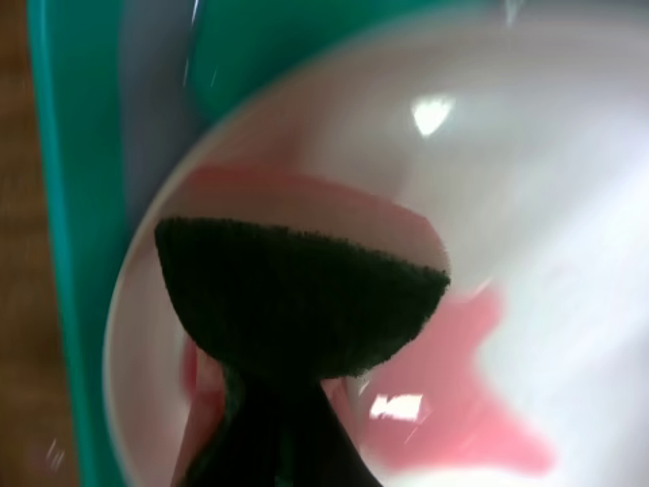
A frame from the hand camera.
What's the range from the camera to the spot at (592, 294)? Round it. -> ~5in
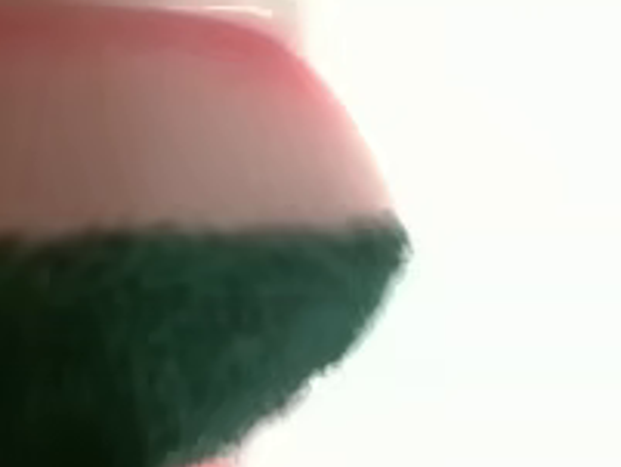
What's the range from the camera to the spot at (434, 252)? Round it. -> ~4in
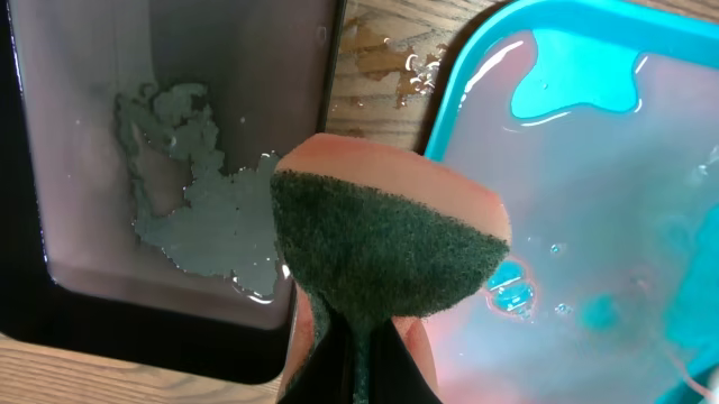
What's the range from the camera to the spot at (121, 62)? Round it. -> ~8in
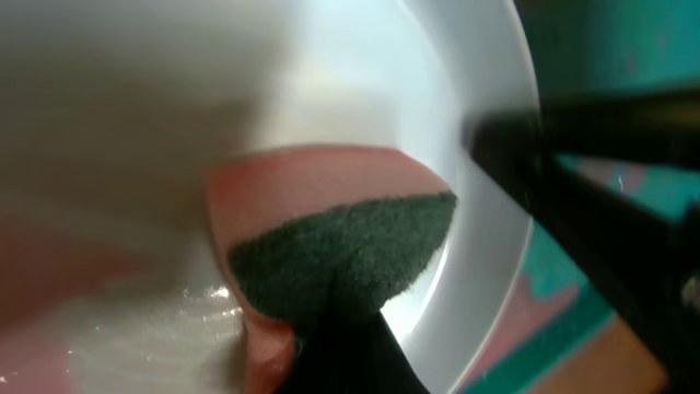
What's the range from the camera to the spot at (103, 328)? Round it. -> ~3in
